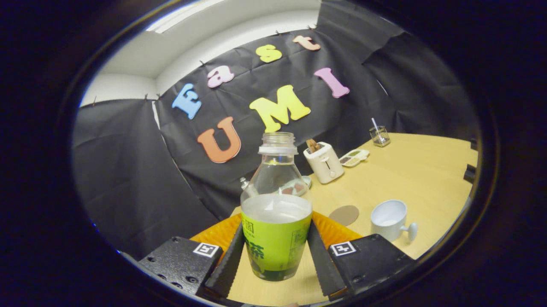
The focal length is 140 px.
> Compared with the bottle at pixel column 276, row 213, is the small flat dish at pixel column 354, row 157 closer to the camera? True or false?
false
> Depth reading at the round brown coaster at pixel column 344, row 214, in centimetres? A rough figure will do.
35 centimetres
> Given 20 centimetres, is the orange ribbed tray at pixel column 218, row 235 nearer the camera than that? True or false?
true
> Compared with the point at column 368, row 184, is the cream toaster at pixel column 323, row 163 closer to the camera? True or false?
false
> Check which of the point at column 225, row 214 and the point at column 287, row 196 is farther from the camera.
the point at column 225, row 214
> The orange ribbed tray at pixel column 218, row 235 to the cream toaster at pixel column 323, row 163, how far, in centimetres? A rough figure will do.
58 centimetres
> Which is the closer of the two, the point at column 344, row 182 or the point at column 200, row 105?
the point at column 344, row 182
